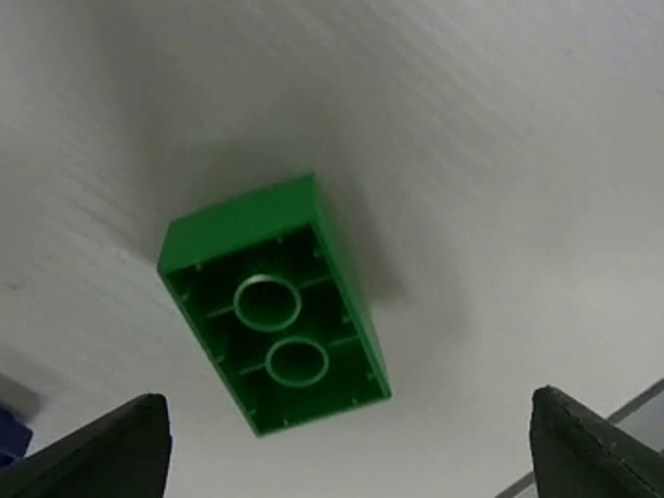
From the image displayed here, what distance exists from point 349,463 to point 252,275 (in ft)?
0.269

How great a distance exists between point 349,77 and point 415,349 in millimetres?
70

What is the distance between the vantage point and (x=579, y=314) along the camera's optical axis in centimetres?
17.8

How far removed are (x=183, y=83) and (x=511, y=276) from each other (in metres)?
0.084

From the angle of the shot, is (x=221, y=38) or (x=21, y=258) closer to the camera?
(x=221, y=38)

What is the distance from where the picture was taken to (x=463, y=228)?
164 millimetres

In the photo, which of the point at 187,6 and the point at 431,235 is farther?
the point at 431,235

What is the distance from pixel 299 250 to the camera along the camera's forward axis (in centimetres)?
14.8

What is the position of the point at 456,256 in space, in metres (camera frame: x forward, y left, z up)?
(0.168, -0.028, -0.002)

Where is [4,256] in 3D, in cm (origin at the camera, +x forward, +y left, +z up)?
(16.3, 7.0, -0.2)

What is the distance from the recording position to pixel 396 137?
0.500 feet

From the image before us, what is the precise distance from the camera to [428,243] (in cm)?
16.6

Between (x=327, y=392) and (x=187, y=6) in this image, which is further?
(x=327, y=392)

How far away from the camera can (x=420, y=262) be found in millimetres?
168

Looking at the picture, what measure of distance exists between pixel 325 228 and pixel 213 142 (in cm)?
2.9

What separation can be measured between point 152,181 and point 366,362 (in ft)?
0.193

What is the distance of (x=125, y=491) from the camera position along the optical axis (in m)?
0.123

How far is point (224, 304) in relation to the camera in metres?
0.149

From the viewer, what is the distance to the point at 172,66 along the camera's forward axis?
144mm

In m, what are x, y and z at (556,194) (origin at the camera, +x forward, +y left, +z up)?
(0.161, -0.049, 0.012)

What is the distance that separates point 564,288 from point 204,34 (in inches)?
3.88
